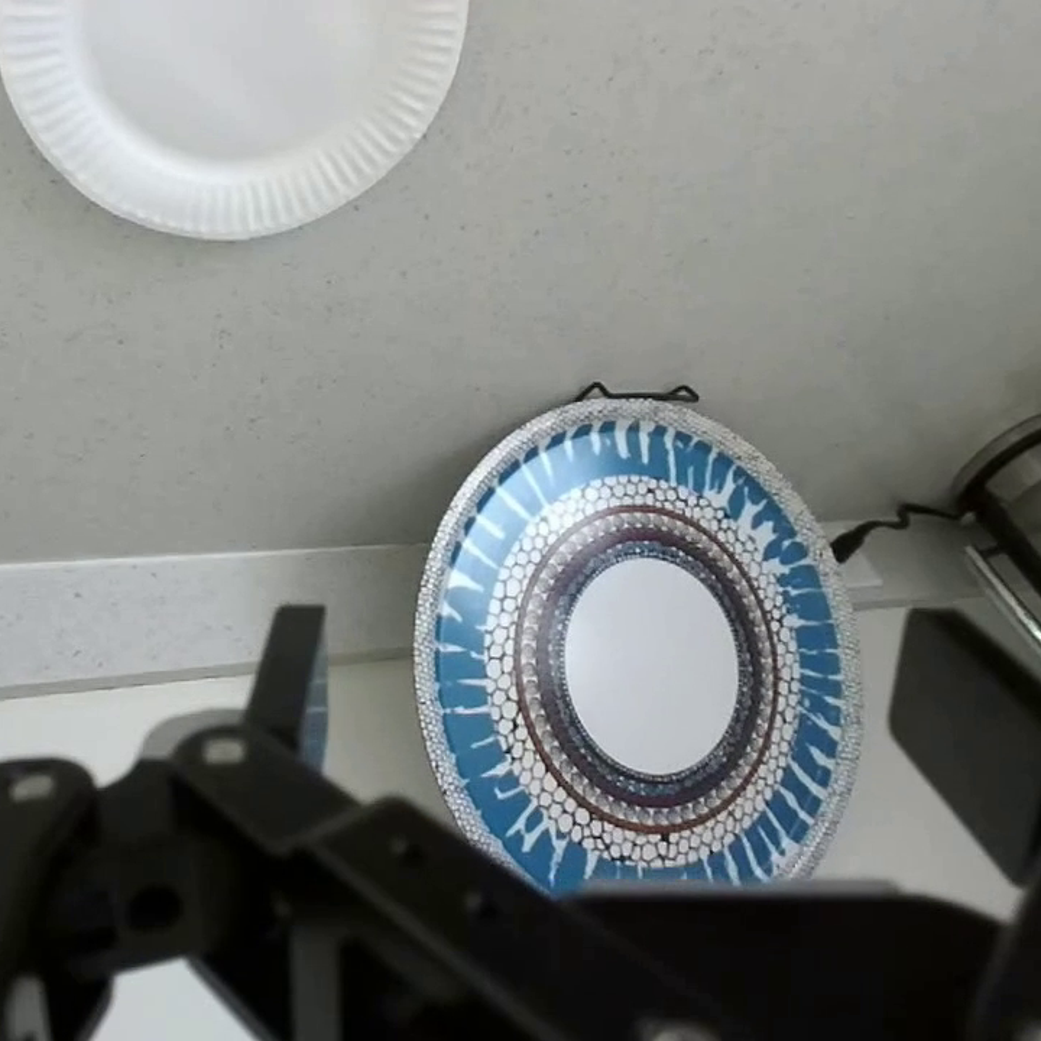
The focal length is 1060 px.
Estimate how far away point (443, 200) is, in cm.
63.3
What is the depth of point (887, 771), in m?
0.940
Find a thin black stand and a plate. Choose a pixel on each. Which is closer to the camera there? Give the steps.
Thin black stand: pixel (638, 391), depth ≈ 84.1 cm
Plate: pixel (232, 101), depth ≈ 53.9 cm
Comparison: 53.9 < 84.1
Closer: plate
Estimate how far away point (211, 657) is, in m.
0.782
